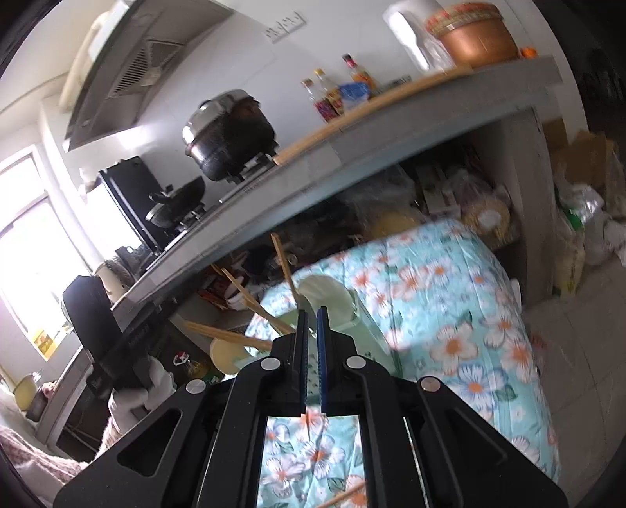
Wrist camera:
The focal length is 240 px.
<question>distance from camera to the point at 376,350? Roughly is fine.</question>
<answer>258 mm from the camera.</answer>
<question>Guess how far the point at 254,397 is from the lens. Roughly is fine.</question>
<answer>The point at 254,397 sits about 62 mm away.</answer>
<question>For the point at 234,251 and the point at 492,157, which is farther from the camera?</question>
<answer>The point at 234,251 is more distant.</answer>
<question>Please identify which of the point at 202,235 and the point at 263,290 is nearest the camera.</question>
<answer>The point at 202,235.</answer>
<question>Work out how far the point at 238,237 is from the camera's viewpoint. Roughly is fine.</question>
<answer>Its depth is about 634 mm.</answer>
